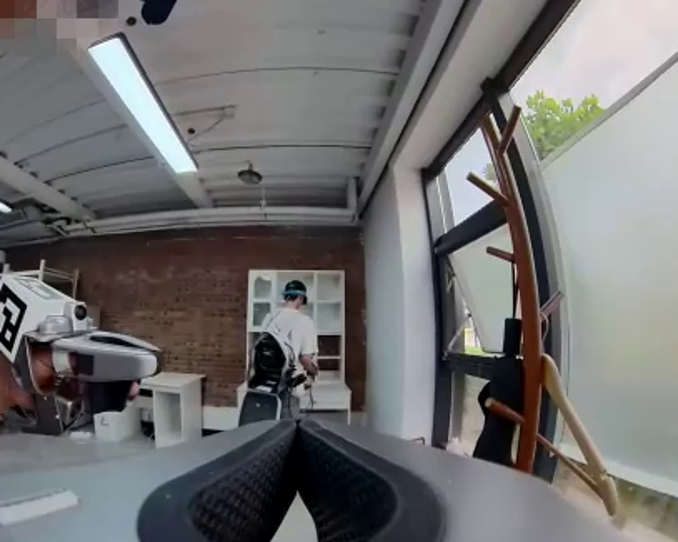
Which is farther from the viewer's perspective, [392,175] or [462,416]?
[392,175]

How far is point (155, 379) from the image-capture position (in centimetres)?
209.4

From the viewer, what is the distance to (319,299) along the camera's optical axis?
269.0 cm

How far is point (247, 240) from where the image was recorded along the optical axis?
2963mm

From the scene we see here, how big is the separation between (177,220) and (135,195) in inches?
32.66

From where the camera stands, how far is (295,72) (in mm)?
1477

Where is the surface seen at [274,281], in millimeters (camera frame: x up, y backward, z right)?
(-103, -2607, -687)

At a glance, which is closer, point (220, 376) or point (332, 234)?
point (220, 376)

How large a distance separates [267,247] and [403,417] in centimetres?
232.7

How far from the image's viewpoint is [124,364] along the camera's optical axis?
0.17 metres

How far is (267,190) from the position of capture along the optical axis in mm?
2948

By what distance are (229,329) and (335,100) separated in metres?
2.54

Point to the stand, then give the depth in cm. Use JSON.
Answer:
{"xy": [525, 296], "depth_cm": 40.2}

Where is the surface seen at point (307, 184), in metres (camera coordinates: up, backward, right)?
(1.022, -2.879, -0.353)

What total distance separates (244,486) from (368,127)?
2396mm

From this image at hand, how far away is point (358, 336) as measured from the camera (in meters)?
2.88

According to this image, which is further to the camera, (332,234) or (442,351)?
(332,234)

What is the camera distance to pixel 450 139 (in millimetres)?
1738
